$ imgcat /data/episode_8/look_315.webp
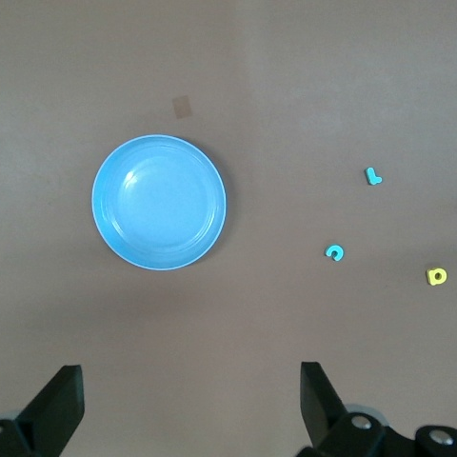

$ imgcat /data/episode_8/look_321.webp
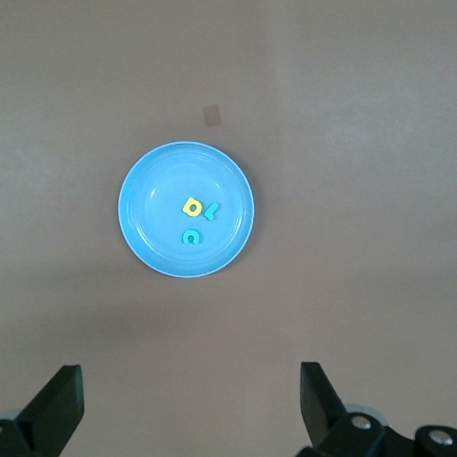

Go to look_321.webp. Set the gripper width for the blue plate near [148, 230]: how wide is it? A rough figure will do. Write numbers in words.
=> one hundred ninety-eight millimetres
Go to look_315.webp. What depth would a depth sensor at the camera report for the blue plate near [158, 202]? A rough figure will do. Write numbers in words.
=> five hundred fifty-six millimetres
